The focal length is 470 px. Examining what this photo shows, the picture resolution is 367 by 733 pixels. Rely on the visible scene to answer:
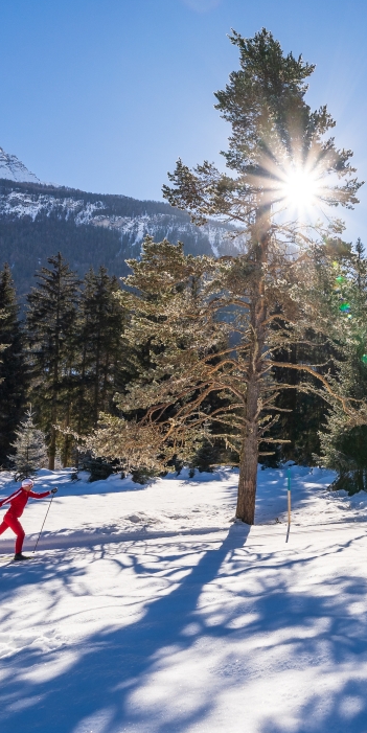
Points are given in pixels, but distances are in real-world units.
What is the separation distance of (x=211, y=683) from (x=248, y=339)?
34.3 feet

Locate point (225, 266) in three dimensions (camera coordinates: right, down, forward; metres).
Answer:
(1.01, -2.39, 11.33)

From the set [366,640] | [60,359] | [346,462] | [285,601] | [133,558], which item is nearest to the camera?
[366,640]

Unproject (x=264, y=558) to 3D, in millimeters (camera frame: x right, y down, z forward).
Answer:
(1333, 3186, 7490)

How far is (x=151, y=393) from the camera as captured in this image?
36.1 feet

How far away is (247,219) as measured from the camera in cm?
1258

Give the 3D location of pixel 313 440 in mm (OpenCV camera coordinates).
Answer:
(8350, 4796, 29472)

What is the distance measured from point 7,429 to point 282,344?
83.7 feet

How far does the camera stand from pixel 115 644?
3.83 metres

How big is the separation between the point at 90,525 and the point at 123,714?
1042 cm

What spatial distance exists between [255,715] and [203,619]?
1.98m

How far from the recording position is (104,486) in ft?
66.7

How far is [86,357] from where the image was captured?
3592 centimetres

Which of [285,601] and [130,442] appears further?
[130,442]

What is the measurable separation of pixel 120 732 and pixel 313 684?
3.71 feet

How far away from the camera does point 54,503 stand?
15.2 m

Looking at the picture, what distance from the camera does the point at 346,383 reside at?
59.2ft

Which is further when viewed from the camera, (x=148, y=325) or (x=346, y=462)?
(x=346, y=462)

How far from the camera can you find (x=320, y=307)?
35.8 ft

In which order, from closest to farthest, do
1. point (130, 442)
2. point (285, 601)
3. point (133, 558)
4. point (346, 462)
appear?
point (285, 601), point (133, 558), point (130, 442), point (346, 462)

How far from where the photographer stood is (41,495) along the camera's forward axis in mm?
9746

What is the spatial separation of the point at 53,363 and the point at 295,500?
2331 centimetres
